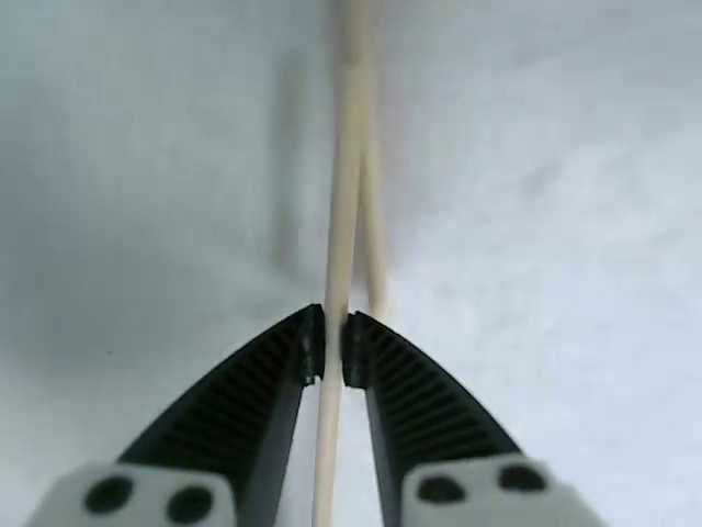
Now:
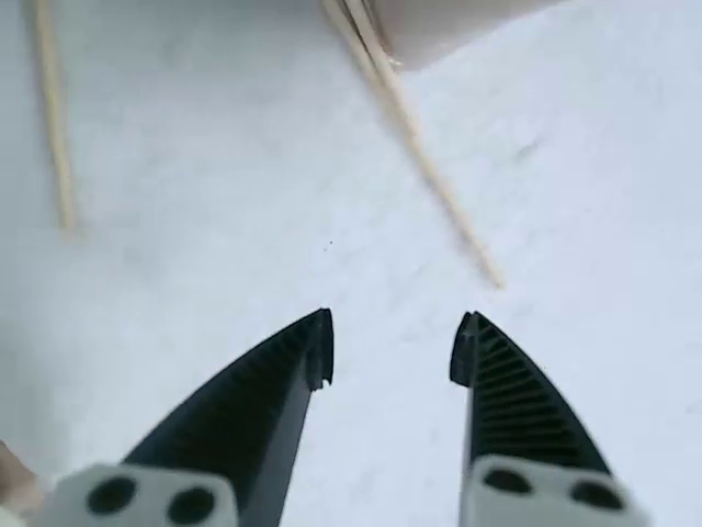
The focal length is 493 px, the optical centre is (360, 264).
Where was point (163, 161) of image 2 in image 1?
[504, 325]
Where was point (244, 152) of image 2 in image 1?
[624, 304]
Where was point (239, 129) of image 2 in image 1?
[623, 272]
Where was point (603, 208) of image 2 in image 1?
out of view
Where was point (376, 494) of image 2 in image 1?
out of view
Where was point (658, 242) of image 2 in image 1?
out of view
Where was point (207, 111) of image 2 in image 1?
[578, 251]
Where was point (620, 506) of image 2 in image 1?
on the gripper
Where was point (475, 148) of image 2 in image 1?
out of view
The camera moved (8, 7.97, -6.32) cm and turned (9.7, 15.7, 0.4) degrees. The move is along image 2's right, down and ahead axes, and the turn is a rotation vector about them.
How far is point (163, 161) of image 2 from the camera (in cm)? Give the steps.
Match in image 1: (504, 325)
Lens distortion: small
Without the rotation = (504, 325) rotated by (-9.7, -15.7, -0.4) degrees = (368, 408)
Parallax in y = 408 − 161 = 247 px
Pixels from centre = 408 − 264 = 144 px
Depth = (focal length × move down − pixels from centre × move ahead) / parallax = (493 × 7.97 − 144 × (-6.32)) / 247 = (3929.21 − (-910.08)) / 247 = 4839.29 / 247 = 19.6 cm
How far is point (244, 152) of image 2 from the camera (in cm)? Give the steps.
Match in image 1: (624, 304)
Lens distortion: small
Without the rotation = (624, 304) rotated by (-9.7, -15.7, -0.4) degrees = (474, 381)
Parallax in x = 474 − 244 = 230 px
Pixels from centre = 474 − 360 = 114 px
Depth = (focal length × move right − pixels from centre × move ahead) / parallax = (493 × 8 − 114 × (-6.32)) / 230 = (3944 − (-720.48)) / 230 = 4664.48 / 230 = 20.3 cm
